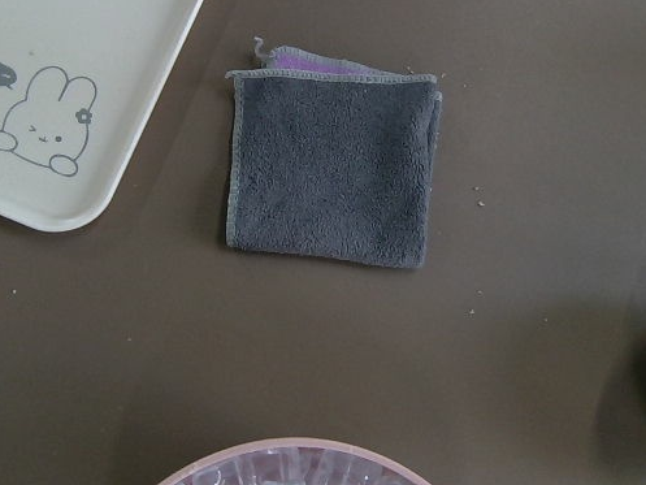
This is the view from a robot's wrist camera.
For the log: distance between the spot at column 527, row 81 and the spot at column 126, row 371? Give it in mm. Tell me briefly.

Approximately 313 mm.

Would you say the spot at column 83, row 194 sits under 100 mm away from the camera? Answer yes or no.

No

What depth would a depth sensor at the camera report for the spot at column 566, row 189? Give it in mm. Tell me briefly.

Around 389 mm.

Distance of the spot at column 126, row 371 from the lens? Give it in mm. Tell me briefly.

Somewhere near 358 mm.

I'm checking: the spot at column 290, row 74 further than 690 mm from the camera? Answer yes or no.

No

Find the depth of the spot at column 255, row 232. Give it in mm. Tell me briefly.

About 358 mm.

